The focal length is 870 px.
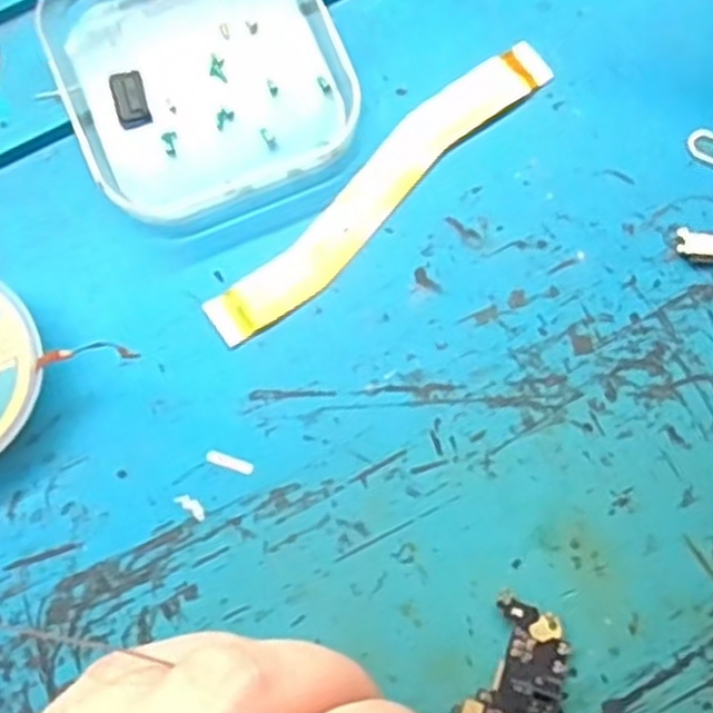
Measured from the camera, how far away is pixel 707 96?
0.210 metres

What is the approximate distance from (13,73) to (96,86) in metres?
0.026

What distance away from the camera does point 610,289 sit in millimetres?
201

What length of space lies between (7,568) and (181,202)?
89mm

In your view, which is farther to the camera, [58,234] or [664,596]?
[58,234]

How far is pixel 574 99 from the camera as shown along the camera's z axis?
8.31 inches

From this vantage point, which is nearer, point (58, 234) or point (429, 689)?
point (429, 689)

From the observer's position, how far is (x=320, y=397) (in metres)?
0.198

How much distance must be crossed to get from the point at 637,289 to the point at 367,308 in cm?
6.3

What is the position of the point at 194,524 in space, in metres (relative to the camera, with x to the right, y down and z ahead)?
(-0.035, 0.036, 0.192)

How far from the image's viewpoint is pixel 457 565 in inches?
7.44

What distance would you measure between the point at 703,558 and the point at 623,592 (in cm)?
1.9

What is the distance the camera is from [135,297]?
203 mm

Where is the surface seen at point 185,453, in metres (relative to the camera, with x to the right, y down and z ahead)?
(-0.038, 0.021, 0.196)

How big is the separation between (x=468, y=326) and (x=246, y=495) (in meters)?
0.063

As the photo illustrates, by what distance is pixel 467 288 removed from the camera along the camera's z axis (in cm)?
20.2

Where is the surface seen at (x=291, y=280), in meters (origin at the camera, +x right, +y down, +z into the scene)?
(-0.015, -0.017, 0.201)

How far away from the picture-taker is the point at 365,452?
19.5 centimetres

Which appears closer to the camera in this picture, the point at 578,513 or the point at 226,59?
the point at 578,513

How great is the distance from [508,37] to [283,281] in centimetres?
8.5

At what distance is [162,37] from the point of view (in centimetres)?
21.2
